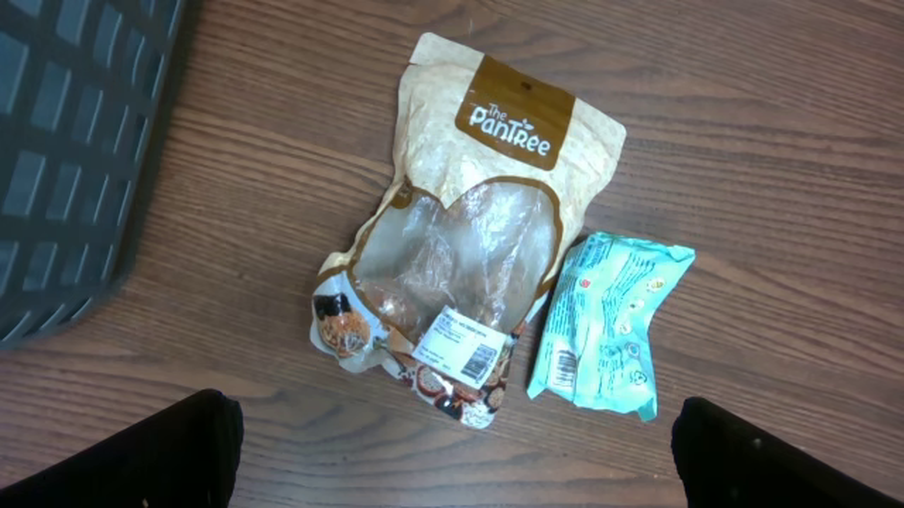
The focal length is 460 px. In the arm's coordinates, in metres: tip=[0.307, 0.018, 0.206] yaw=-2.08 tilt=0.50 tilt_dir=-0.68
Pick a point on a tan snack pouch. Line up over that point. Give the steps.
Tan snack pouch: at (480, 212)
Spot straight below the gripper: (423, 321)
Offset right in the image ≈ 0.034 m
Offset up in the image ≈ 0.066 m
Image right, in the arm's axes = (cos(yaw), sin(yaw)) = (cos(-2.08), sin(-2.08)) = (-0.487, -0.873)
Image up, in the arm's axes = (-sin(yaw), cos(yaw)) = (0.873, -0.487)
Move = offset right × image right + offset up × image up = 0.034 × (-0.487, -0.873) + 0.066 × (0.873, -0.487) = (0.041, -0.062) m
Target = tip + move = (0.307, 0.018) + (0.041, -0.062) = (0.348, -0.044) m
Distance to move = √(0.041² + (-0.062)²) = 0.074 m
Lined up to begin with (within 0.02 m)? 0.074 ≥ 0.02, so no
